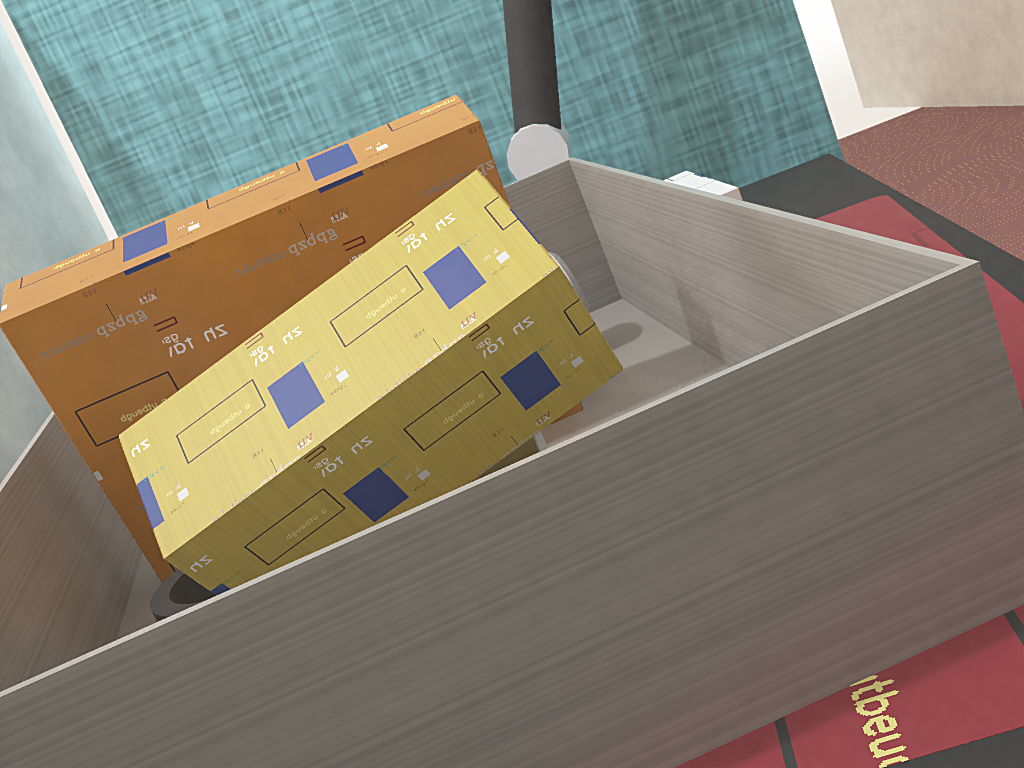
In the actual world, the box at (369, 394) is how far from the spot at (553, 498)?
0.112 m
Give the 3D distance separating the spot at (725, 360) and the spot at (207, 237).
0.309 m
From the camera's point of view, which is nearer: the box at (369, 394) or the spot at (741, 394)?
the spot at (741, 394)
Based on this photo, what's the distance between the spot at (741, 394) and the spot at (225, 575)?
0.222 m
